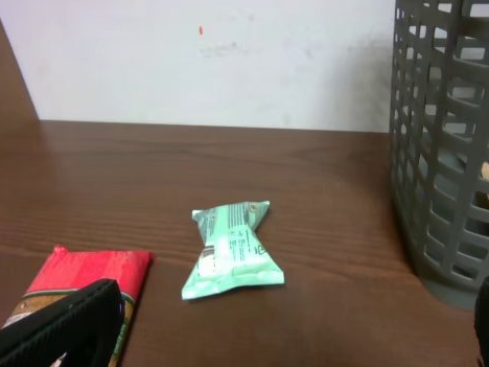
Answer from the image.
Which side of the mint-green packet located at (234, 264) is the midpoint between the red packet located at (72, 269) and the mint-green packet located at (234, 264), right or left? Answer: Left.
Would shifting the mint-green packet located at (234, 264) to the left, in the camera's view, reduce its clearance from the red packet located at (72, 269)? Answer: Yes.
